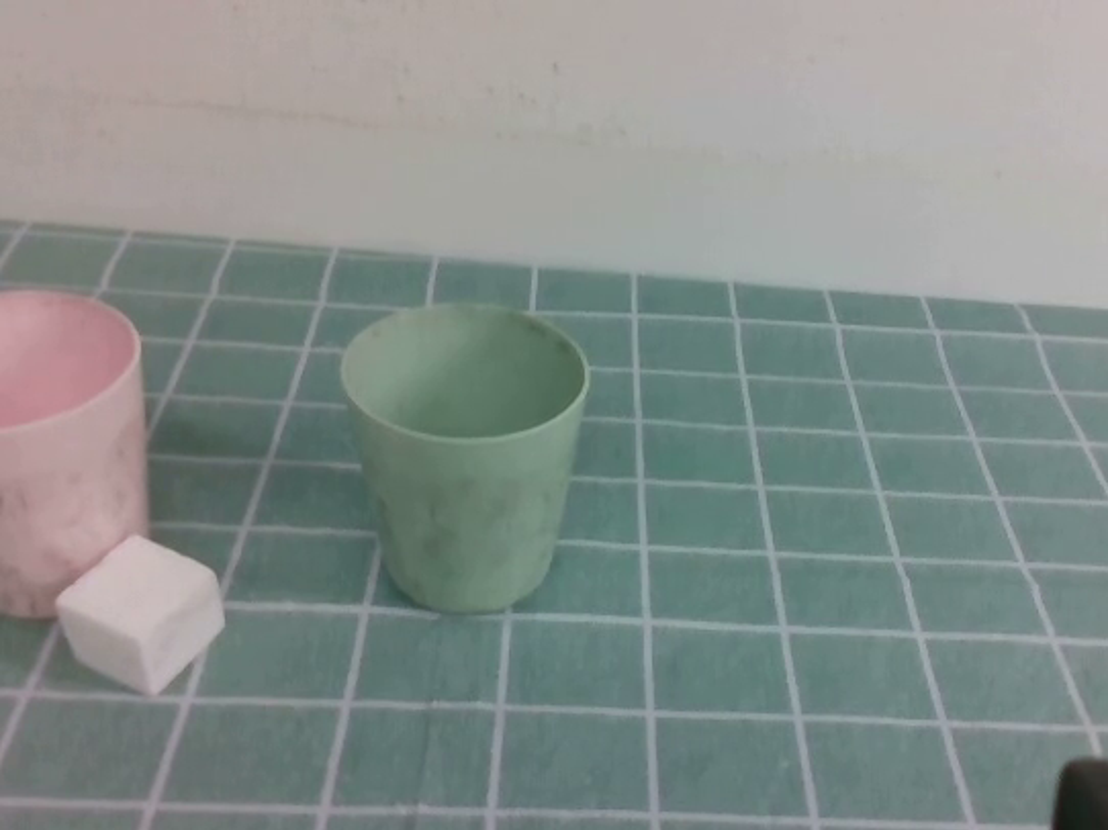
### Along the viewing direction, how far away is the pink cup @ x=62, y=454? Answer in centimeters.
36.8 cm

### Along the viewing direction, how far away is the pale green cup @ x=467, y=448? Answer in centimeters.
36.7 cm

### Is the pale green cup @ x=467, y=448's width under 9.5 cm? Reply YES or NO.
YES

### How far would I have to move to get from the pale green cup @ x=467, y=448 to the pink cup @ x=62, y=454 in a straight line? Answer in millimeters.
119 mm

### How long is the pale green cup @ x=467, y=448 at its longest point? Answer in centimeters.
10.7 cm

